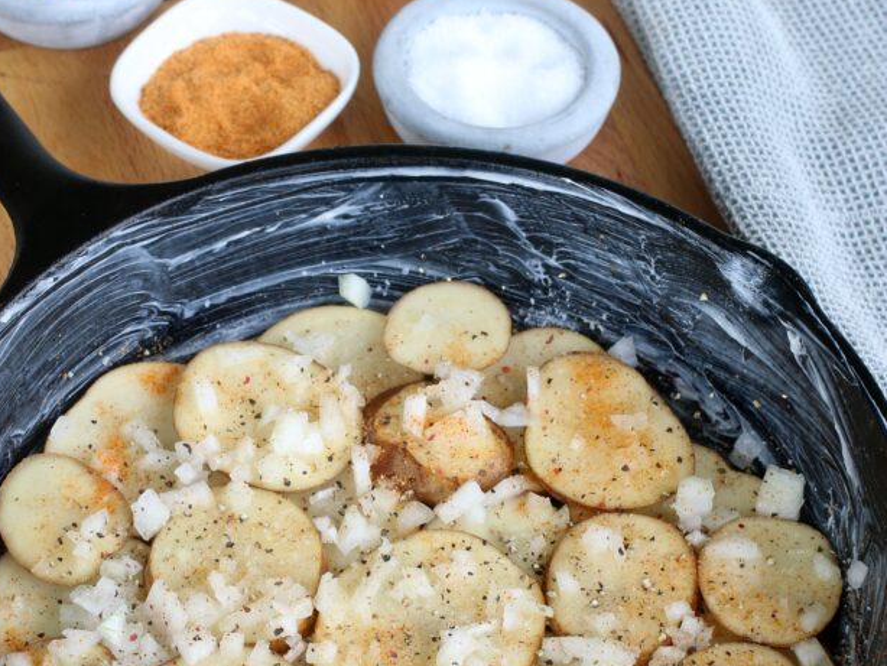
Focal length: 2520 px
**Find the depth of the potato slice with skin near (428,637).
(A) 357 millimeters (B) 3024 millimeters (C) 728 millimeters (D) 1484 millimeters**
(C)

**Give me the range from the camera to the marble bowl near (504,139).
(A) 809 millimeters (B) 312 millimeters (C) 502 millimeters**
(A)

